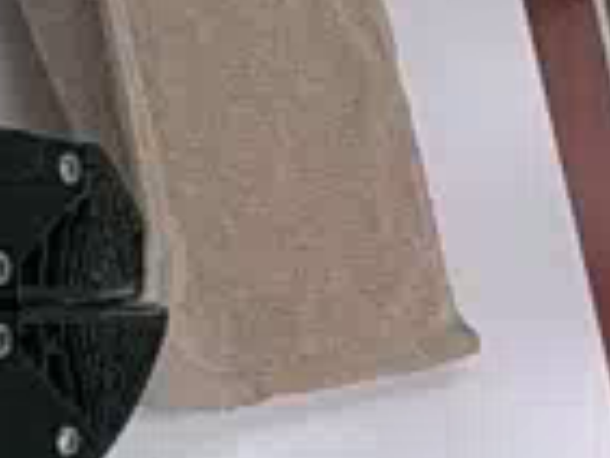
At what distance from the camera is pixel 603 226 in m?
2.702

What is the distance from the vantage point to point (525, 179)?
59.8 cm

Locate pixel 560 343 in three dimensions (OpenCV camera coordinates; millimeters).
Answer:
(161, 72, 572)

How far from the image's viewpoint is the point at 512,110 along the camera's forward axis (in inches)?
24.04

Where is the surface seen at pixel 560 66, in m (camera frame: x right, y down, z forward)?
(0.759, -0.483, 2.742)

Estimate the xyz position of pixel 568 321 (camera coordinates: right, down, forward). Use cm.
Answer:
(17.1, 6.0, 58.8)

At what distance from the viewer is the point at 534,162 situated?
2.015ft

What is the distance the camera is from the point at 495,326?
0.525 meters

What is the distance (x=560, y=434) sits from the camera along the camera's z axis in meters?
0.542

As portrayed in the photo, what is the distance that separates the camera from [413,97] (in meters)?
0.527

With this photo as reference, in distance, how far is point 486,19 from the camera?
616 millimetres

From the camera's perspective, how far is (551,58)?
107.23 inches

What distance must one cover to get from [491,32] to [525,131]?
0.069 metres
